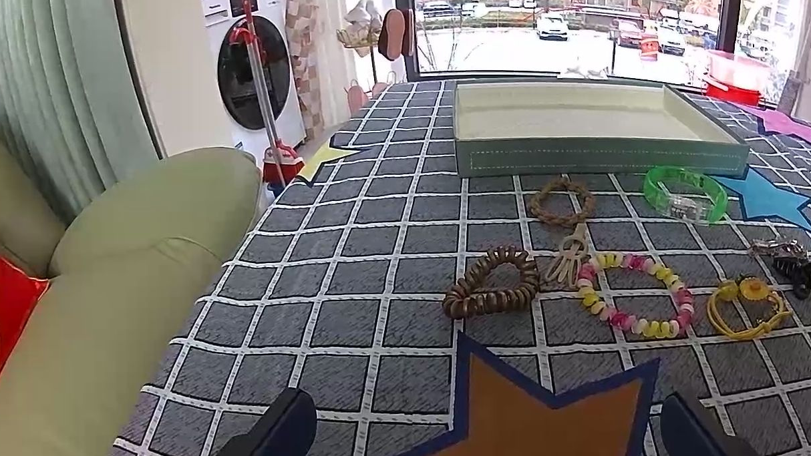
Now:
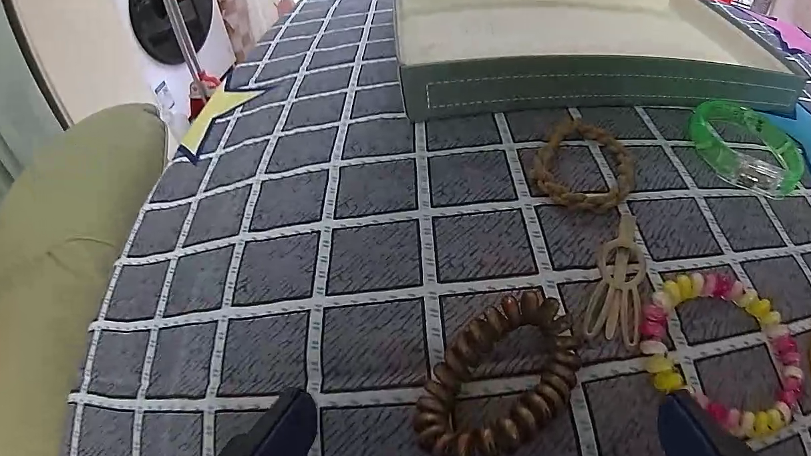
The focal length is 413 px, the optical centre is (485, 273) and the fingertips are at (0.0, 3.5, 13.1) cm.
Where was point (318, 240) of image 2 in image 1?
[398, 230]
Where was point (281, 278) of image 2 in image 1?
[374, 245]
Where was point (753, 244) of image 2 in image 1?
[673, 247]
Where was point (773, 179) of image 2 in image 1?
[696, 210]
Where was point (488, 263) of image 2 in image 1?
[495, 245]
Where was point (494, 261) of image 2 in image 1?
[499, 244]
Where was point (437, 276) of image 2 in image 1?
[466, 248]
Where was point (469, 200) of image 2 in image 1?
[490, 217]
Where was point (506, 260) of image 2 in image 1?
[506, 244]
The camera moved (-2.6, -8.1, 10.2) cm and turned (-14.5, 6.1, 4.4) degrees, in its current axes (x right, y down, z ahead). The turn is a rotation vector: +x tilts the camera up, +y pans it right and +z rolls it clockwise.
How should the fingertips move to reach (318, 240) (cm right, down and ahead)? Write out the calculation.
In image 1: (398, 230)
Lens distortion: small
Without the rotation = (398, 230) rotated by (14.5, -6.1, -4.4) degrees = (336, 125)
Disparity in y = 125 - 240 = -115 px
Pixels from centre = 125 - 273 = -148 px
Depth = (focal length * move down - pixels from centre * move ahead) / disparity = (413 * (-8.1) - (-148) * 10.2) / (-115) = (-3345.3 - (-1509.6)) / (-115) = -1835.7 / (-115) = 16.0 cm
Right of the camera ~ -6.9 cm
Down from the camera ~ -1.3 cm
Offset = (right, down, depth) - fingertips = (-6.9, -1.3, 16.0) - (0.0, 3.5, 13.1) = (-6.9, -4.8, 2.9) cm
Between the fingers? no
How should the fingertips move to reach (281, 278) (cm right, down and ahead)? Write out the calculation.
In image 1: (374, 245)
Lens distortion: large, but it mostly cancels out here
Without the rotation = (374, 245) rotated by (14.5, -6.1, -4.4) degrees = (312, 144)
Disparity in y = 144 - 278 = -134 px
Pixels from centre = 144 - 273 = -129 px
Depth = (focal length * move down - pixels from centre * move ahead) / disparity = (413 * (-8.1) - (-129) * 10.2) / (-134) = (-3345.3 - (-1315.8)) / (-134) = -2029.5 / (-134) = 15.1 cm
Right of the camera ~ -8.2 cm
Down from the camera ~ 0.2 cm
Offset = (right, down, depth) - fingertips = (-8.2, 0.2, 15.1) - (0.0, 3.5, 13.1) = (-8.2, -3.3, 2.0) cm
Between the fingers? no
